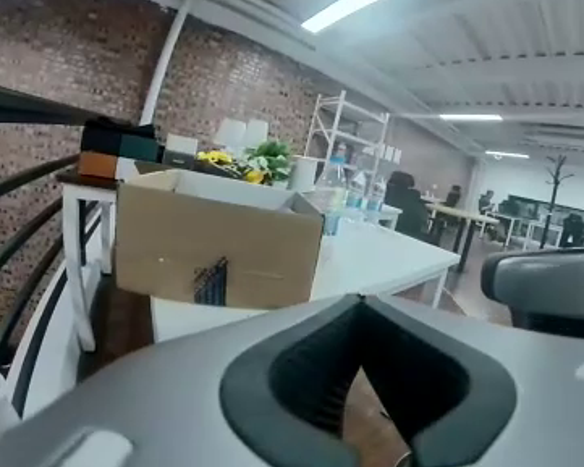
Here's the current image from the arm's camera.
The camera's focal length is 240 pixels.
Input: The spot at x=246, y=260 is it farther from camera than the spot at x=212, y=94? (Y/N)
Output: N
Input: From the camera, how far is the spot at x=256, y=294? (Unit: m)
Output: 0.32 m
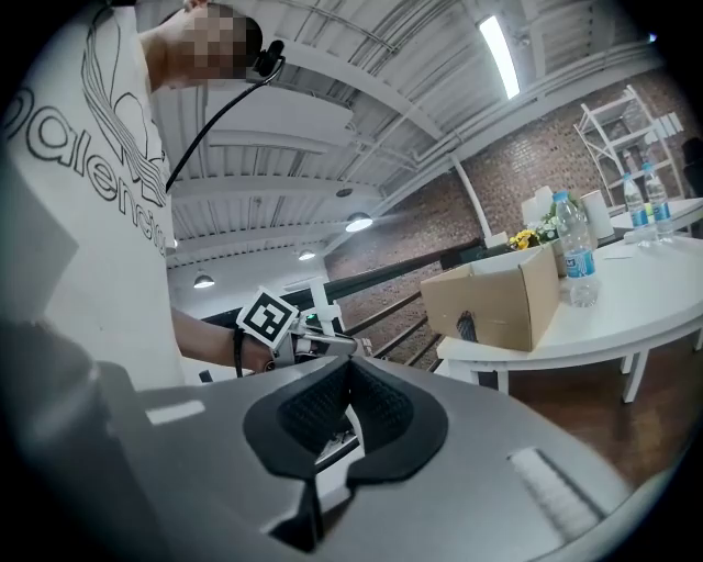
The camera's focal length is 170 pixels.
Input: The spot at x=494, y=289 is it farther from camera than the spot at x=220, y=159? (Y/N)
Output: N
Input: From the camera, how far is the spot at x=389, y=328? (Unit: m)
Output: 3.65 m
